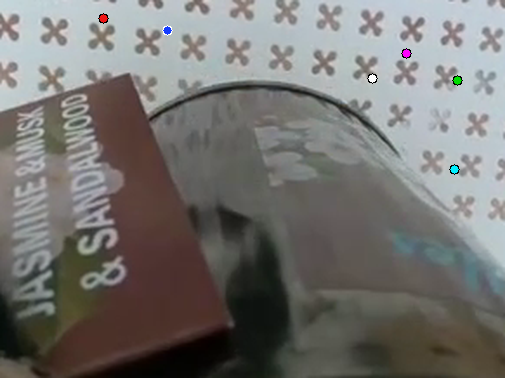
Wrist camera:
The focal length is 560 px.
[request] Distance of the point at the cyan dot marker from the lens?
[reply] 166 mm.
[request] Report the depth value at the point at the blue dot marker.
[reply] 143 mm.
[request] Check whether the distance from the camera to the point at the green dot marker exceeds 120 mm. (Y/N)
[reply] Y.
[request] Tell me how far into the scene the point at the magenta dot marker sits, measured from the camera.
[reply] 158 mm.
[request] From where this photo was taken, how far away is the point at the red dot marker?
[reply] 139 mm.
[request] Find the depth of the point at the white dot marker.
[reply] 157 mm.
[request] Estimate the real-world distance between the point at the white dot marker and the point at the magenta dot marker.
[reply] 12 mm.
